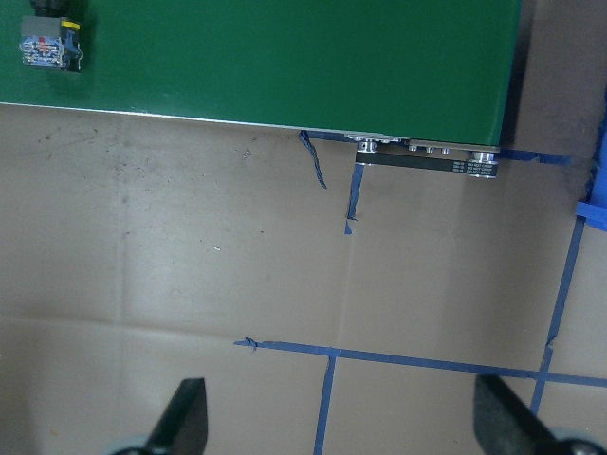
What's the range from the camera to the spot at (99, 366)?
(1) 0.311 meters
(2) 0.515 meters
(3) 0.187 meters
2
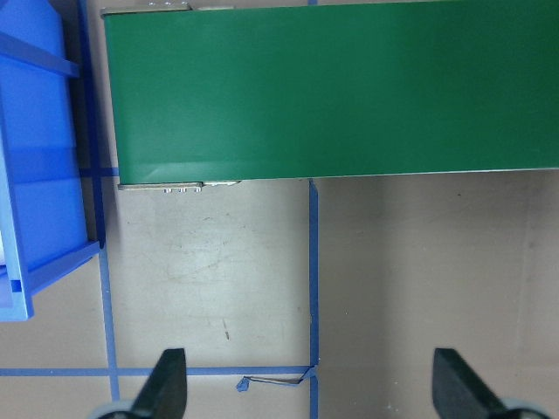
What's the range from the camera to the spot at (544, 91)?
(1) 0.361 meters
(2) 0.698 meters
1
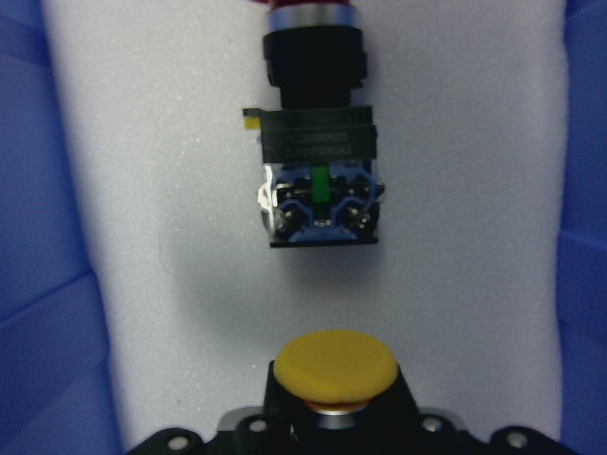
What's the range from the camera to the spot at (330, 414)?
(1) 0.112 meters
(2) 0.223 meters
1
